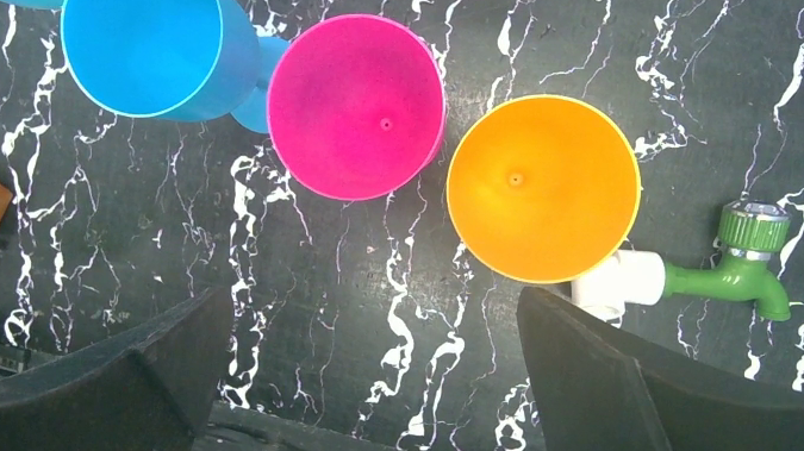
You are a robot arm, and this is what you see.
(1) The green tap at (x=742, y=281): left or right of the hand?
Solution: right
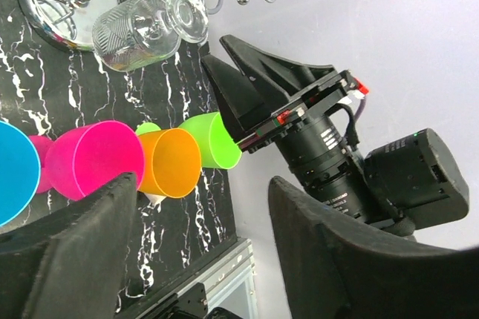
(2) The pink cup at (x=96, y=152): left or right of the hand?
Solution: left
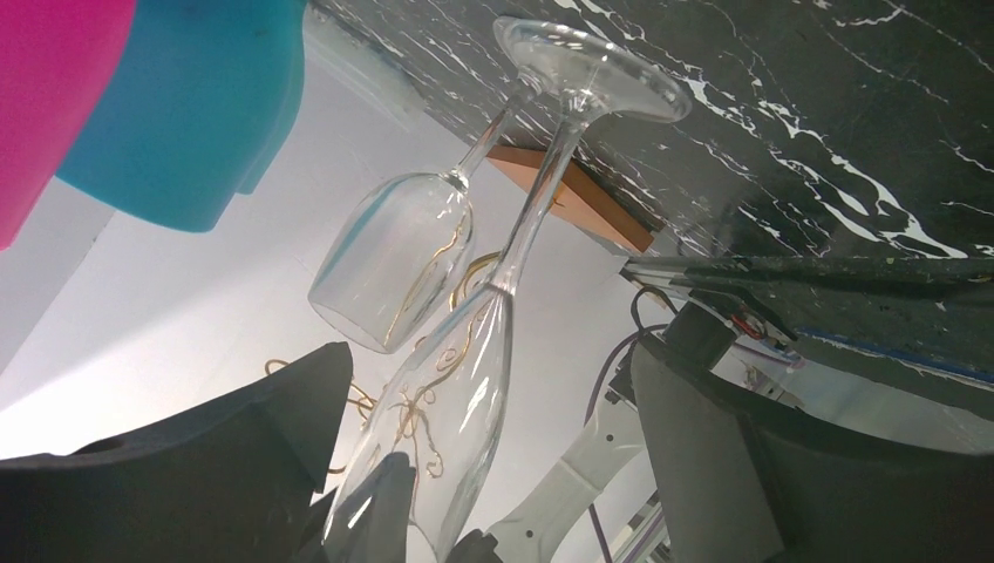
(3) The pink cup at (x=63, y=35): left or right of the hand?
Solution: left
